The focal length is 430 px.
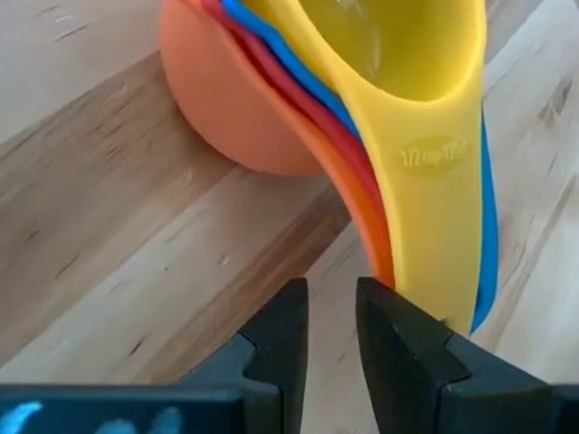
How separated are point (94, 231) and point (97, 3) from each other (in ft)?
0.229

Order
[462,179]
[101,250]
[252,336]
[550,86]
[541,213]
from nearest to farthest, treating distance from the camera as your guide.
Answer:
[252,336] < [462,179] < [101,250] < [541,213] < [550,86]

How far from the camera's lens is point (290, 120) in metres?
0.096

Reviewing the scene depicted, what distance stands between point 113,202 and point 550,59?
268 millimetres

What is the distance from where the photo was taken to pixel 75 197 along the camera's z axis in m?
0.121

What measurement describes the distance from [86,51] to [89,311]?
7.6 centimetres

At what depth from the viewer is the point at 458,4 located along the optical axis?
0.383 feet

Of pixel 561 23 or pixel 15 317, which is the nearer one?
pixel 15 317

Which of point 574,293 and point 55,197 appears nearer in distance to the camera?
point 55,197

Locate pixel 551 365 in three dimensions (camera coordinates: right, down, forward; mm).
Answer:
(137, 77, 218)

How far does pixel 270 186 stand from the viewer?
0.498 feet

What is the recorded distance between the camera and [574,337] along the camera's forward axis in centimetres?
23.1

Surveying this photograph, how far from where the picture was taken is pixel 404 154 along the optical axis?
3.59 inches

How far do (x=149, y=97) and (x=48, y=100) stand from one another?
28 millimetres

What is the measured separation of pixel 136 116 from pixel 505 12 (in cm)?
22.0

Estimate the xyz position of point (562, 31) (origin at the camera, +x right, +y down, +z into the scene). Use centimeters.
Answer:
(17.6, -12.0, 27.3)

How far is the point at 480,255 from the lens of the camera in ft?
0.348

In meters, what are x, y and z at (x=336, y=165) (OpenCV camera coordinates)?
(0.010, -0.011, 0.096)

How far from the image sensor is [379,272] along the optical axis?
0.099 m

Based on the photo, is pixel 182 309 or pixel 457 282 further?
pixel 182 309

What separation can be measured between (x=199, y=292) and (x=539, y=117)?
22.1cm

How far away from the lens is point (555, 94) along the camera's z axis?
10.14 inches

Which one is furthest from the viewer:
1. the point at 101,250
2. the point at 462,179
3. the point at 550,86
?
the point at 550,86
